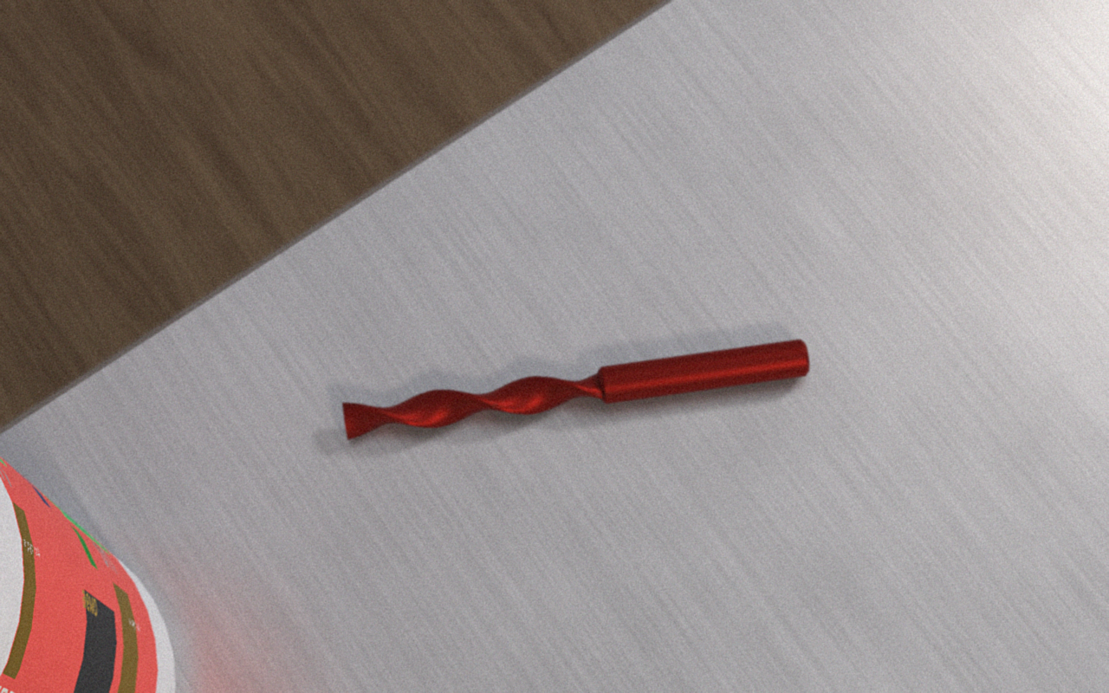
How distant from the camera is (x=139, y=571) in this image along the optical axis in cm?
33.6

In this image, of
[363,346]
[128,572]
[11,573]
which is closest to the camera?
[11,573]

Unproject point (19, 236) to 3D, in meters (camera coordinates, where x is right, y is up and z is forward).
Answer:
(-0.322, 0.066, 1.103)

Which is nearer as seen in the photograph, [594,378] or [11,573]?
[11,573]

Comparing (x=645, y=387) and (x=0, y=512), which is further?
(x=645, y=387)

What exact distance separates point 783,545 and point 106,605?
12.3 centimetres

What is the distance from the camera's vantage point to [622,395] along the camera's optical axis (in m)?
0.34

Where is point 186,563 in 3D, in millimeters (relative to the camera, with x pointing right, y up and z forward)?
(-67, -40, 336)

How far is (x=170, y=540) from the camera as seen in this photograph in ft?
1.11

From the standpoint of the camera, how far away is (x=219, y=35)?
3.754 ft

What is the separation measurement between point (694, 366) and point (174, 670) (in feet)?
0.36

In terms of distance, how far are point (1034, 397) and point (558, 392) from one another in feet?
0.29

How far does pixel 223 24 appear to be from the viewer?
1.15 metres

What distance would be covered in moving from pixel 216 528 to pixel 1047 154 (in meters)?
0.18

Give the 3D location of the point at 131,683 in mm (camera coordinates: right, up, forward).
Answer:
(-68, -55, 297)

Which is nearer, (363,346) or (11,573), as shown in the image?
(11,573)

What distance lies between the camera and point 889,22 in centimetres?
36.9

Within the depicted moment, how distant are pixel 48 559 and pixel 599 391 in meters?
0.12

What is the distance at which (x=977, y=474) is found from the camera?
0.34 meters

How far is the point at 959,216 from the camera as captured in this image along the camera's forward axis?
1.167 ft

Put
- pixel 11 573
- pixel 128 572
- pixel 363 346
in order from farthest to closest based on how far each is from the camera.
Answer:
pixel 363 346
pixel 128 572
pixel 11 573

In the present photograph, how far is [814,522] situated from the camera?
1.106 feet
